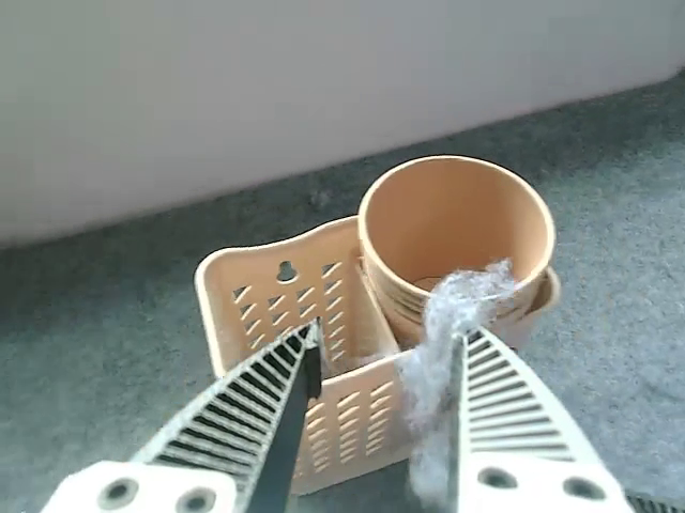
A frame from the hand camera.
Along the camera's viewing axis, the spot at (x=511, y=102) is 525 mm out.
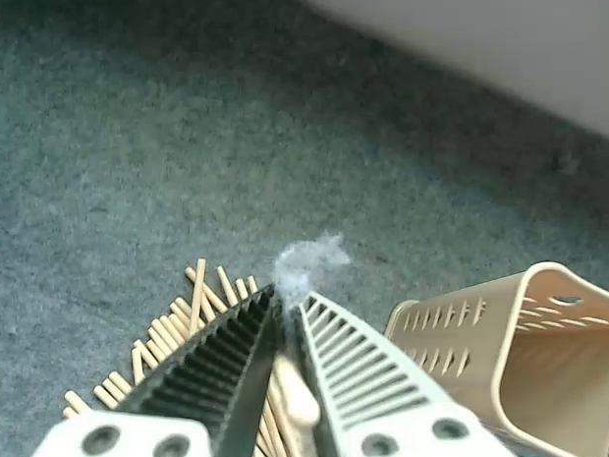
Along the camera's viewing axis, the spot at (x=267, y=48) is 381 mm out.
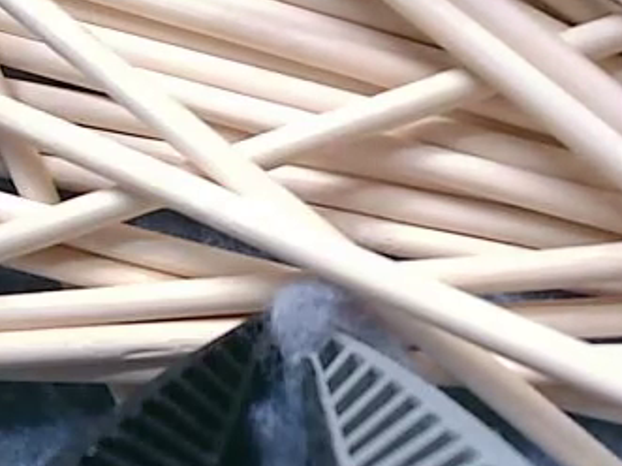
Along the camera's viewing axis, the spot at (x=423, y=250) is 131 mm out.
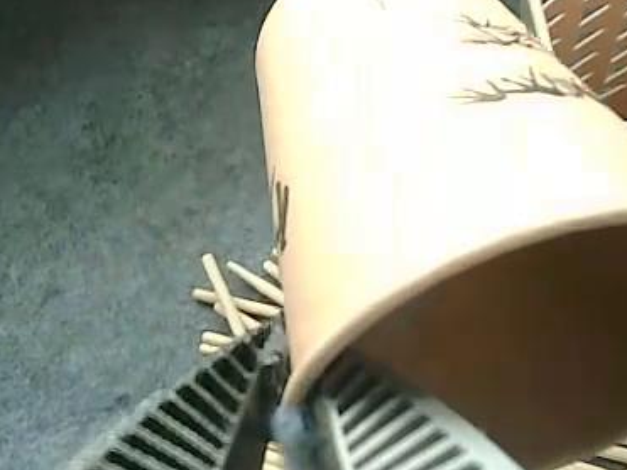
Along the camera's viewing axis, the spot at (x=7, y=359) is 383 mm out.
